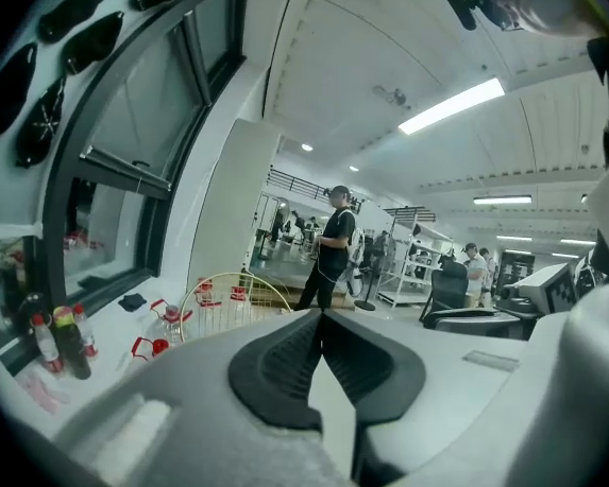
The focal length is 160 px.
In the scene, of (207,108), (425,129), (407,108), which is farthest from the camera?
(425,129)

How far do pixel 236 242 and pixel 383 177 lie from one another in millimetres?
3596

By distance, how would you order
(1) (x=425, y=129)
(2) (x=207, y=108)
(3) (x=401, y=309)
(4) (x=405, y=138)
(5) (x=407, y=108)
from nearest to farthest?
(2) (x=207, y=108), (5) (x=407, y=108), (1) (x=425, y=129), (4) (x=405, y=138), (3) (x=401, y=309)

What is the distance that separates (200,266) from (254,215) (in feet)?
2.053

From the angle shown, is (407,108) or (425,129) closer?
(407,108)

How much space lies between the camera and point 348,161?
3196 millimetres

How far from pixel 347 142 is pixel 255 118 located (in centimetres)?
164.0

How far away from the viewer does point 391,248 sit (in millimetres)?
3473

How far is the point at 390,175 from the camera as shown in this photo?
3.173m

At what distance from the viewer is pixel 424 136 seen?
1693 millimetres

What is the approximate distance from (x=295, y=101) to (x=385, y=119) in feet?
4.292

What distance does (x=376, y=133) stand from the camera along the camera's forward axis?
2.040 metres

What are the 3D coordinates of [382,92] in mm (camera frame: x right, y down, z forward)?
(875, -1765, 1293)

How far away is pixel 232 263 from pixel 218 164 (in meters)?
0.810

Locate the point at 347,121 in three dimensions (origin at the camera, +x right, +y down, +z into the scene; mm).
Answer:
(617, -1854, 1996)

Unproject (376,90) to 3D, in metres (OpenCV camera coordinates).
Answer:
(0.808, -1.781, 1.290)

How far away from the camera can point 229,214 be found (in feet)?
4.016

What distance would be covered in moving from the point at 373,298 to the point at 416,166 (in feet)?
9.849

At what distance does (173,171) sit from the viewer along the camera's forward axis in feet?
3.222

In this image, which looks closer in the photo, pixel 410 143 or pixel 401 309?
pixel 410 143

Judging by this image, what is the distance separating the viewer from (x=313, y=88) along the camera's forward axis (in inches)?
60.65

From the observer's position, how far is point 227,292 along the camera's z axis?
1100mm
